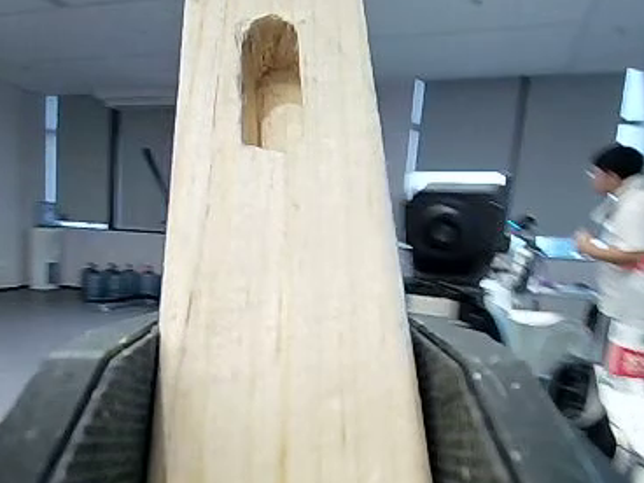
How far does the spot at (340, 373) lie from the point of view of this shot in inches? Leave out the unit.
3.0

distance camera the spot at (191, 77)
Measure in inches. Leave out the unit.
4.0

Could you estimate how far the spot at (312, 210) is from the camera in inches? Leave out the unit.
3.5

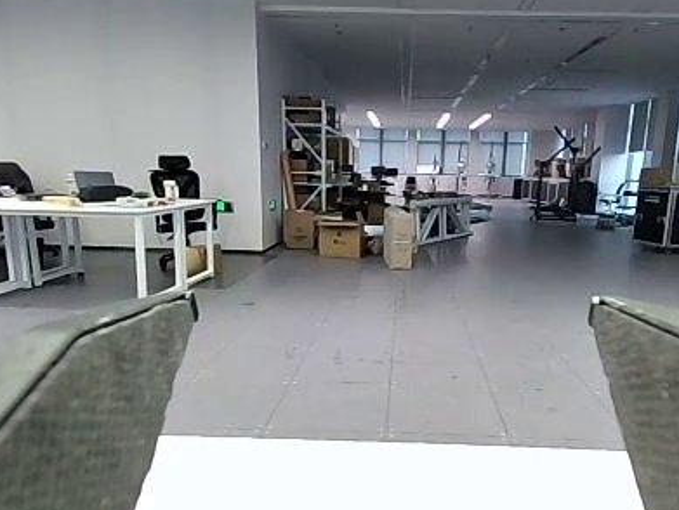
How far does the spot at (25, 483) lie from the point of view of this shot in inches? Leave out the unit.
2.6

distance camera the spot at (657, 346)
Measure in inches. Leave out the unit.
2.8

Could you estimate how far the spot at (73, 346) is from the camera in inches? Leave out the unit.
2.9

